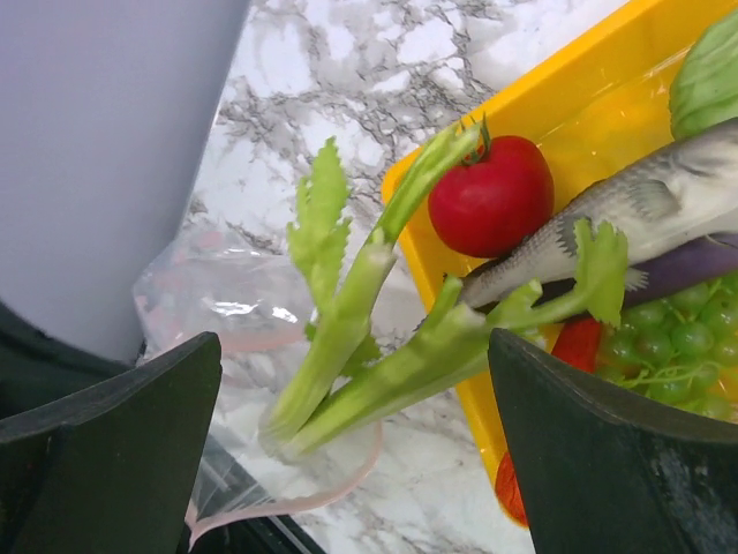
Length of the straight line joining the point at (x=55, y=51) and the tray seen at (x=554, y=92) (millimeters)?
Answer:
roughly 487 mm
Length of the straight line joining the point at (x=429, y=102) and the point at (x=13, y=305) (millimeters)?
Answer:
roughly 514 mm
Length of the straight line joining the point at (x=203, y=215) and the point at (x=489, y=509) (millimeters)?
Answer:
roughly 443 mm
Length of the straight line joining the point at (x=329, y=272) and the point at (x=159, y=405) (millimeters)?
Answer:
roughly 88 mm
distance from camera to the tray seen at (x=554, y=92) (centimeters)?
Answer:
roughly 28.0 cm
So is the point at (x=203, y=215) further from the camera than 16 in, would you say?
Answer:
yes
